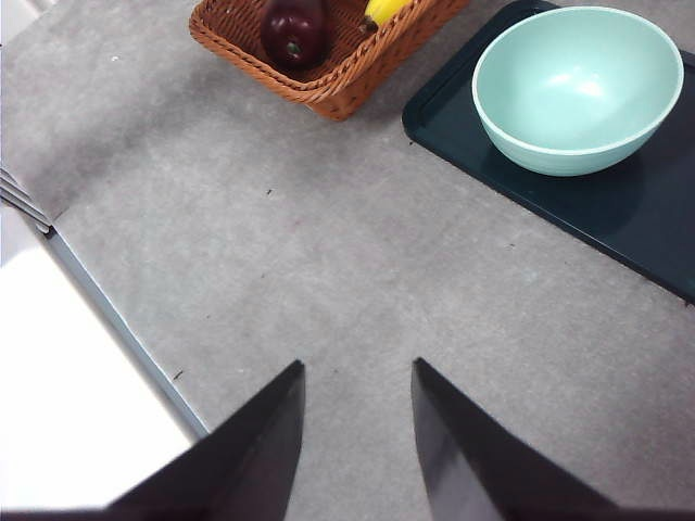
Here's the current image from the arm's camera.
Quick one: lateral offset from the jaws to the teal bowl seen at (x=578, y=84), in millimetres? Around 162 millimetres to the right.
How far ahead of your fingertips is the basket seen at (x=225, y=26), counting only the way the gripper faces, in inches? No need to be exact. 15 inches ahead.
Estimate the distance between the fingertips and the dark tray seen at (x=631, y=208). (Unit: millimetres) 265 millimetres in a straight line.
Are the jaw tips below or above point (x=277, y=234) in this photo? The jaw tips appear below point (x=277, y=234) in the photo.
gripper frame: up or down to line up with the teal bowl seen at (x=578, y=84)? You'd move up.
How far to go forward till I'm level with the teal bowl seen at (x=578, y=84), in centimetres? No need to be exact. 28 centimetres along the approach axis.
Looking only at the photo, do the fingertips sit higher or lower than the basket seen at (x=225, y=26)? The fingertips are lower in the photo.
